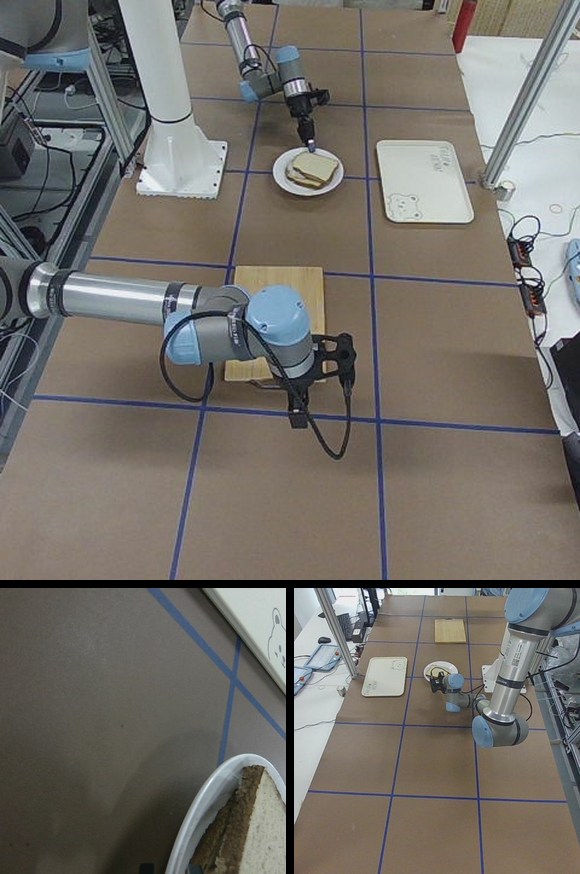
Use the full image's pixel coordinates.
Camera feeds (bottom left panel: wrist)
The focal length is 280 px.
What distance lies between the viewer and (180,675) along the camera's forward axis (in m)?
0.21

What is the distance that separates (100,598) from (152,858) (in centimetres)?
16.7

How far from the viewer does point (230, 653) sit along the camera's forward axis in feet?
0.90

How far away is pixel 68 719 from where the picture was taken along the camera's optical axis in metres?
0.15

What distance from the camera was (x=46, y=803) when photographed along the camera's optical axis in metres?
0.14

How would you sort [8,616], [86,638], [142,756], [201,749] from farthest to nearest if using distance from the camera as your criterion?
[201,749]
[142,756]
[86,638]
[8,616]

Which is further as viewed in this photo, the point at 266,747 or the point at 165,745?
the point at 266,747

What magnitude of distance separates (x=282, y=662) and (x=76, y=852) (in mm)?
353

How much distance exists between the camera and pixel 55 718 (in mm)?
141

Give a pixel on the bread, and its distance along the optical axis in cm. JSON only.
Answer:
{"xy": [265, 827], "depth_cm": 19.4}

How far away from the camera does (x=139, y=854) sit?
177mm

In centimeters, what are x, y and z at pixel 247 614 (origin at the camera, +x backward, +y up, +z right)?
(-30.0, 12.7, 11.5)

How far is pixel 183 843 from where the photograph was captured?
0.509 feet

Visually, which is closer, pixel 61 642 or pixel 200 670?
pixel 61 642

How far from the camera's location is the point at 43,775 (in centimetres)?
13.5

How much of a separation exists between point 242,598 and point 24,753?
0.905ft

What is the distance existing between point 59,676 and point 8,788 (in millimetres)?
59

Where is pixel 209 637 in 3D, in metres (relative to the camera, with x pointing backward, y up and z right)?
(-0.247, 0.084, 0.060)
